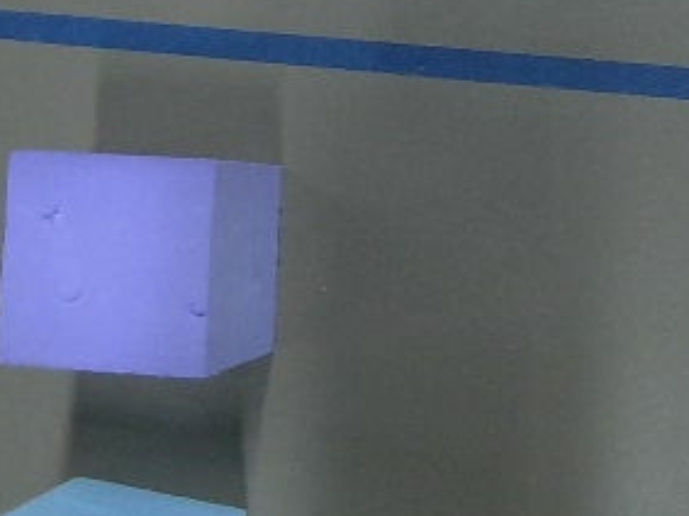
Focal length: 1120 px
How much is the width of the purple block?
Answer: about 8.3 cm
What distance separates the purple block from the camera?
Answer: about 31.6 cm
